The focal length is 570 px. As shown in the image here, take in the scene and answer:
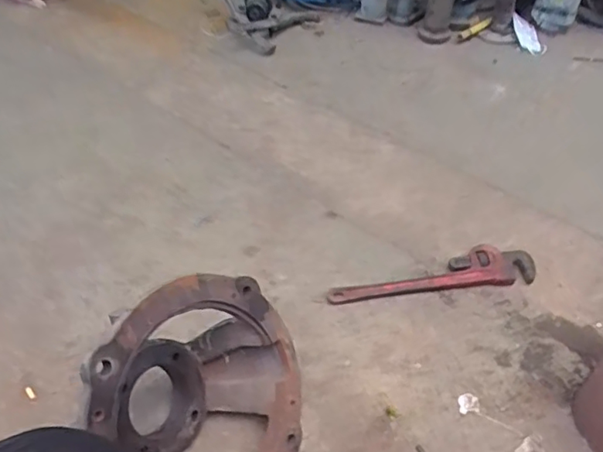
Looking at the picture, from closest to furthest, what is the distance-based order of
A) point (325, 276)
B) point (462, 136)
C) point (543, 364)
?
point (543, 364) → point (325, 276) → point (462, 136)

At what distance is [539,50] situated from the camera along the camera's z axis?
1.71 metres

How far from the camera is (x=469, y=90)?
1.55 m

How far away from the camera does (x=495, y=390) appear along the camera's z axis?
35.50 inches

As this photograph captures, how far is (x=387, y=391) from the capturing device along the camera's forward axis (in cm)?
90.0

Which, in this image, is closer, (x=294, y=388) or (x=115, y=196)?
(x=294, y=388)

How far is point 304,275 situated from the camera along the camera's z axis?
1054mm

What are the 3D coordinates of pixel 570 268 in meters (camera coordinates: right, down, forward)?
(0.522, 0.082, 1.100)

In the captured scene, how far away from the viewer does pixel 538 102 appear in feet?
4.99

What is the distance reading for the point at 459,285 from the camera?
1.04 meters

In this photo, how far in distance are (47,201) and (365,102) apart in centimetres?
86.5

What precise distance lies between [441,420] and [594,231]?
1.949ft

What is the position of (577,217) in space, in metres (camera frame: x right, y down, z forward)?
(0.599, -0.019, 1.227)

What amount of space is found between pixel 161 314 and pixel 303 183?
614 mm

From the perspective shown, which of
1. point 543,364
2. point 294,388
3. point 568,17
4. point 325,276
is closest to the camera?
point 294,388

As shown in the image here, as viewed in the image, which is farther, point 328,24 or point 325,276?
point 328,24

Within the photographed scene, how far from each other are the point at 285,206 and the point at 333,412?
18.09 inches

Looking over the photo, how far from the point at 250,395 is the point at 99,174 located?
0.58 m

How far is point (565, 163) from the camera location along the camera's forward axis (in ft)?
4.45

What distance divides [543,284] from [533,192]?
29.3 centimetres

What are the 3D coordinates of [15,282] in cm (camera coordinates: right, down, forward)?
(-50.0, 9.9, 98.8)

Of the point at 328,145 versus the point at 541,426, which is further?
the point at 328,145

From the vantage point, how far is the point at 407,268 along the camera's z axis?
106.2 centimetres
